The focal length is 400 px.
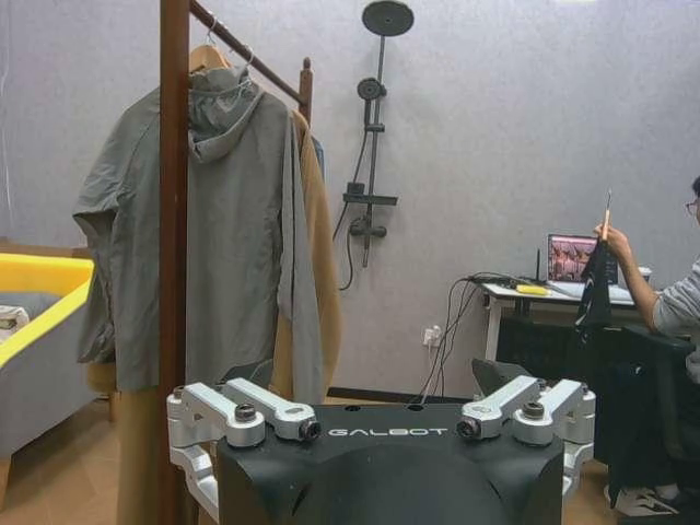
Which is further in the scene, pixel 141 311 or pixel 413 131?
pixel 413 131

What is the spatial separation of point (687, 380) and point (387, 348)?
1287mm

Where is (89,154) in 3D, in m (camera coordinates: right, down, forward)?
(-1.428, -0.591, 2.208)

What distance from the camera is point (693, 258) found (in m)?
2.02

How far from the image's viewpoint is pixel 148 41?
2.12 m

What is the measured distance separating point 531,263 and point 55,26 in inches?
113.36

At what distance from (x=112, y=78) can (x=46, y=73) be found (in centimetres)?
38.6

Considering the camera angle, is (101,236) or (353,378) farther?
(353,378)

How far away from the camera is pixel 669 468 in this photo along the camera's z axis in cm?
135.3

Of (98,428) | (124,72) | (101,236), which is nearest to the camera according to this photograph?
(101,236)

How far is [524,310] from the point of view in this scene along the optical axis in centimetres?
171.3

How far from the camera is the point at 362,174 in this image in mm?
2103

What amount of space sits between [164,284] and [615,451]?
1588 millimetres

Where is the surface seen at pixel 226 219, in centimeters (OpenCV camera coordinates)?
(-24.0, -8.4, 82.4)

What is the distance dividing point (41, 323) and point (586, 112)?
8.391 ft

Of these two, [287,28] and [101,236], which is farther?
[287,28]

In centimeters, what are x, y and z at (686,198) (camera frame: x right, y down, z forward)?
(173.9, -30.9, 198.1)

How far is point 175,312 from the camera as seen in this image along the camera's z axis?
30.09 inches

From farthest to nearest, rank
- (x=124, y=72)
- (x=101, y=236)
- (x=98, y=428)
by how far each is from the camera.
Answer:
(x=124, y=72) → (x=98, y=428) → (x=101, y=236)

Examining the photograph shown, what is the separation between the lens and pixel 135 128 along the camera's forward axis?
32.04 inches

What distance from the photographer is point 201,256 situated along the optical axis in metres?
0.84

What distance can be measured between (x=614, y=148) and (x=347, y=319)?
5.387ft

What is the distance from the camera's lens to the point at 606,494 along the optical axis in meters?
1.50
